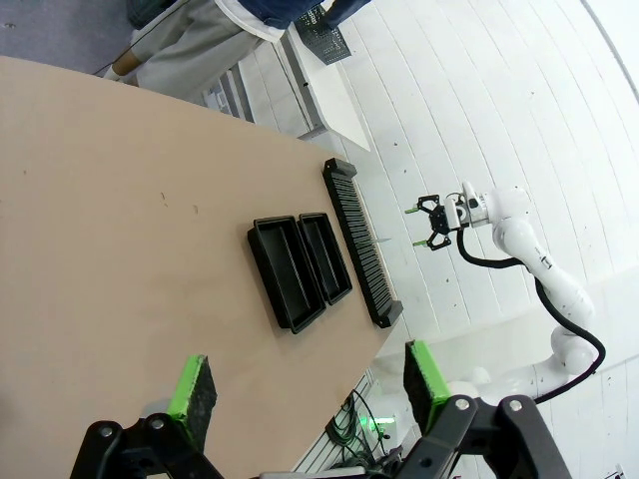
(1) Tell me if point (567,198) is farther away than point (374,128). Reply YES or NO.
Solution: NO
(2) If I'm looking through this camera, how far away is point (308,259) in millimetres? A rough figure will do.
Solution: 661 mm
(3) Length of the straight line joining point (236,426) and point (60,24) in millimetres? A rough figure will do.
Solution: 1948 mm
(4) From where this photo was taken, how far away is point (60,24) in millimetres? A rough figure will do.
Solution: 1205 mm
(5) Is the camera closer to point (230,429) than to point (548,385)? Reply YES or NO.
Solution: YES
